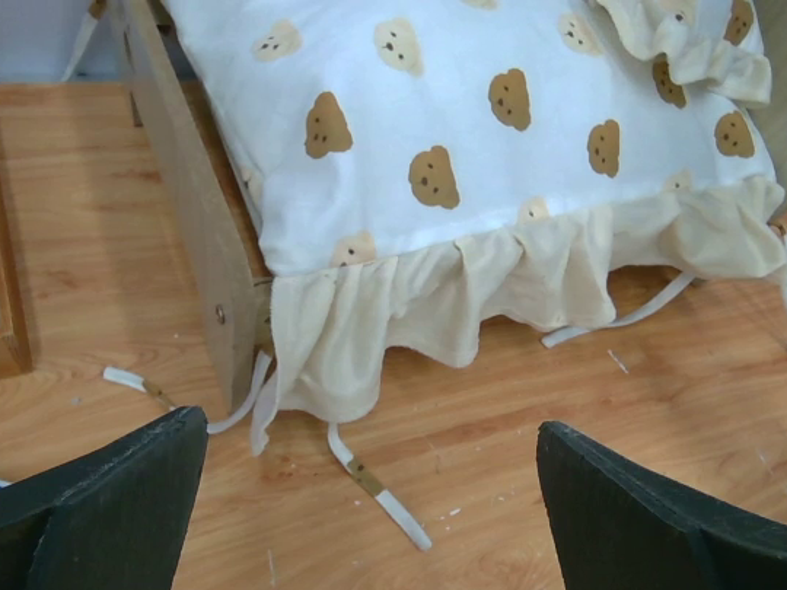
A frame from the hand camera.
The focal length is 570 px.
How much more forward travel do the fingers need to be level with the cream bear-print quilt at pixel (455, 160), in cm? The cream bear-print quilt at pixel (455, 160) is 24.7 cm ahead.
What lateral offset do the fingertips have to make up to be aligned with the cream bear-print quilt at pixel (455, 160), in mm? My estimate is 48 mm right.
